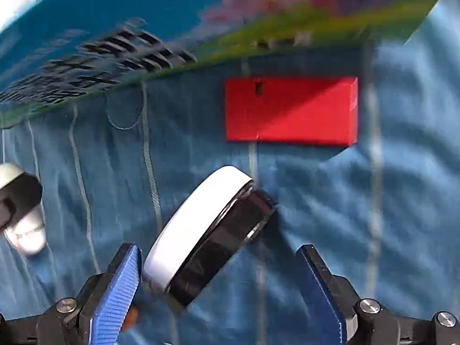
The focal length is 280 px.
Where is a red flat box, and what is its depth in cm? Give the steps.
Pixel: (291, 111)
Edges: (290, 144), (291, 75)
Span in the image = √((291 - 290)² + (144 - 75)²) = 69 px
Actual span ≈ 4.0 cm
Distance = focal length · actual span / span in the image = 280 · 4.0 / 69 = 16.2 cm
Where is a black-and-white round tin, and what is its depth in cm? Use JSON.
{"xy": [210, 235], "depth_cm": 11.0}
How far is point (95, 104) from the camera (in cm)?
21.2
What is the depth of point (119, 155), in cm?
21.0
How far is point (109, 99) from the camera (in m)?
0.21
